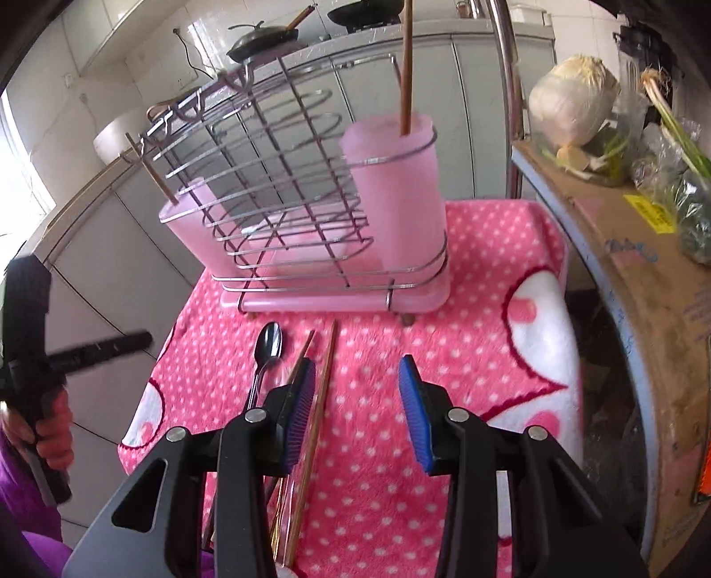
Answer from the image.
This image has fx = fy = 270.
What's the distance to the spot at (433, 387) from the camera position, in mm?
100 mm

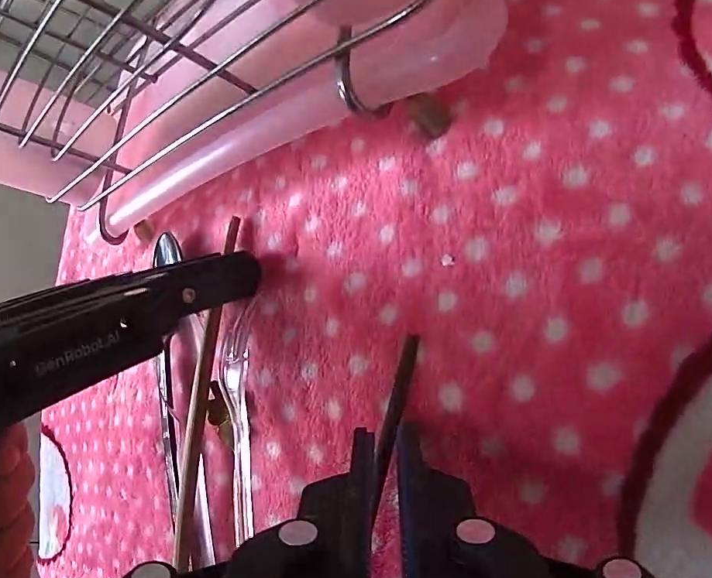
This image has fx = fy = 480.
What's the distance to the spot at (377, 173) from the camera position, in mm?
169 mm

